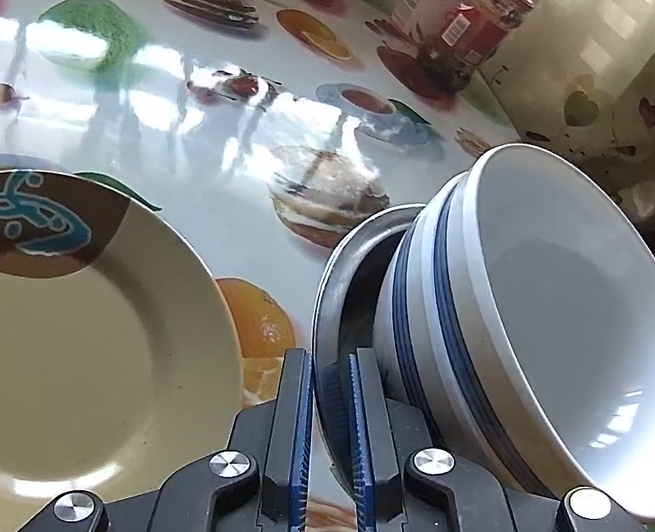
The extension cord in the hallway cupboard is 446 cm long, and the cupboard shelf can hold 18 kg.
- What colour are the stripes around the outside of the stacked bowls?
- The stripes on the bowls are blue.
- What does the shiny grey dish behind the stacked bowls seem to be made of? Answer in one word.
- Metal
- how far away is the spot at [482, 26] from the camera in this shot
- around 441 mm
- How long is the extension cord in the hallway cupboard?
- The extension cord is 446 cm long.
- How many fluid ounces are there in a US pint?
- There are 16 US fluid ounces in a US pint.
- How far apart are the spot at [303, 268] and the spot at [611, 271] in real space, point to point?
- around 159 mm
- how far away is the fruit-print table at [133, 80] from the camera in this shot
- around 276 mm
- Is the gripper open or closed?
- The gripper is slightly open, with a gap between its jaws.
